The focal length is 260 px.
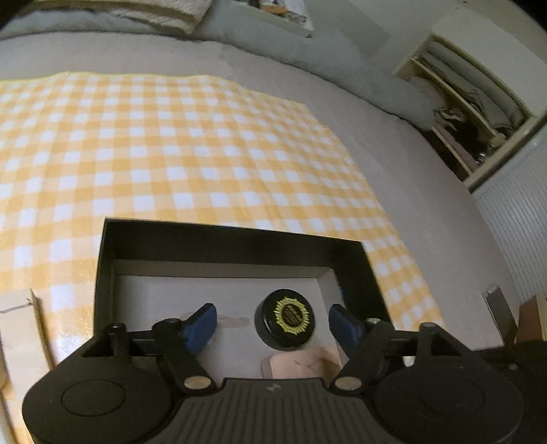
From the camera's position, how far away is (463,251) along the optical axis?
0.55 m

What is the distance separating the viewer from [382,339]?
3.36 inches

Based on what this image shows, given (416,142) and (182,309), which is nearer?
(182,309)

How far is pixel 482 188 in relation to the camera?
92.0cm

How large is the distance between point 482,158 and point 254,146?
1.29 m

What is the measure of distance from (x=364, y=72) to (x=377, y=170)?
2.169 ft

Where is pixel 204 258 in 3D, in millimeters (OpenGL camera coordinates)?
(-48, -6, -175)

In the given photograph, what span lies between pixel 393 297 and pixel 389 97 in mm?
1053

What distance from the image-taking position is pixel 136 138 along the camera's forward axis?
24.3cm

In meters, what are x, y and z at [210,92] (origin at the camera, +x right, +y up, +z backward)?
(-0.102, 0.256, -0.350)

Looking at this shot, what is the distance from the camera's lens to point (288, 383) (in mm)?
62

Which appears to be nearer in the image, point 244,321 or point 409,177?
point 244,321

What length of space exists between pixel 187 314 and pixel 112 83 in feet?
1.20

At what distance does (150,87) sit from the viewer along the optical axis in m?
0.30

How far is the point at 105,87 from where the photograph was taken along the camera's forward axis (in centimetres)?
26.0

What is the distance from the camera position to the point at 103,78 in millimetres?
268

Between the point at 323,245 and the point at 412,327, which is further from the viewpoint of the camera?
the point at 412,327

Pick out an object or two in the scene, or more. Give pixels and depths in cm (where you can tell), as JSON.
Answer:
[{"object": "duvet", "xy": [393, 96], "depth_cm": 93.2}, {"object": "wooden plaque", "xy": [301, 365], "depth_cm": 17.4}, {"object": "open black box", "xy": [232, 236], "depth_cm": 16.2}, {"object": "round black tin", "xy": [285, 319], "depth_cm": 19.2}, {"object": "pale wooden block", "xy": [17, 335]}]
